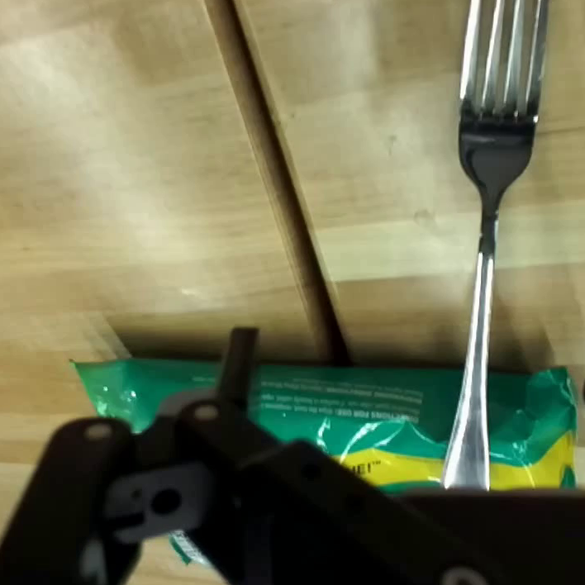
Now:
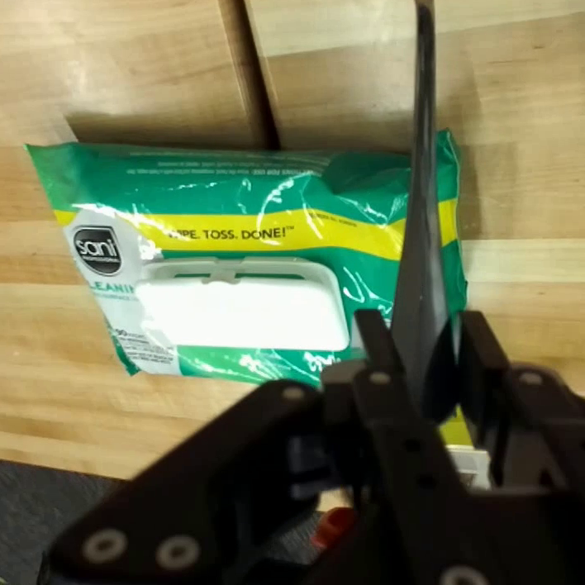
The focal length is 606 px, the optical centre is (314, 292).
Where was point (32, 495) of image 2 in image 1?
hidden
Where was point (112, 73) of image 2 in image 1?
[162, 291]
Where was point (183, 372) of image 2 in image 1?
hidden
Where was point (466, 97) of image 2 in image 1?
[564, 323]
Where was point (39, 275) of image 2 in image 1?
hidden
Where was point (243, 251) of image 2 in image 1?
hidden
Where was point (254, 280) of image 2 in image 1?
hidden
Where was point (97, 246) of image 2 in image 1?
hidden
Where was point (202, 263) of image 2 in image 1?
hidden
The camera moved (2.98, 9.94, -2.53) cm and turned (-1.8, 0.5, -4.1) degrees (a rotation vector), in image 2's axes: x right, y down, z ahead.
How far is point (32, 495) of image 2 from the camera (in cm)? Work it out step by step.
In image 1: hidden, so can't triangulate
Depth by eye ≈ 319.7 cm
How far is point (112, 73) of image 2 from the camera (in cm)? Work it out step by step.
In image 1: (162, 291)
Lens distortion: small
Corrected for the turn = (162, 291) rotated by (1.8, -0.5, 4.1) degrees = (157, 261)
Shift in y = 261 − 73 = 188 px
Pixels from centre = 261 − 292 = -31 px
Depth = (focal length × move down − pixels from centre × move ahead) ÷ shift = (606 × 9.94 − (-31) × (-2.53)) ÷ 188 = (6023.64 − 78.43) ÷ 188 = 5945.21 ÷ 188 = 31.6 cm
